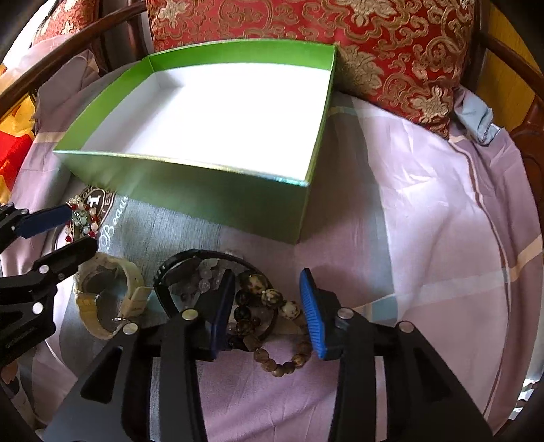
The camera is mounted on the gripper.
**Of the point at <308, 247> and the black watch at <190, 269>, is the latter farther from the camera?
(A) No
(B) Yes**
A

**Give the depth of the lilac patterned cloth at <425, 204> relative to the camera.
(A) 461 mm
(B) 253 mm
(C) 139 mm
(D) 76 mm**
C

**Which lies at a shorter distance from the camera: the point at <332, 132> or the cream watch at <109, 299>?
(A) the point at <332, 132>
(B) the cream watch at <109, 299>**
B

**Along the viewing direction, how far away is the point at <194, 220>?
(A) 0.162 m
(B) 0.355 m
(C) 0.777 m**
A

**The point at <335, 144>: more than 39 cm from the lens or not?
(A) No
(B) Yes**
A

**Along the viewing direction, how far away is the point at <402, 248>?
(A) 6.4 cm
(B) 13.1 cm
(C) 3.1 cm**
B

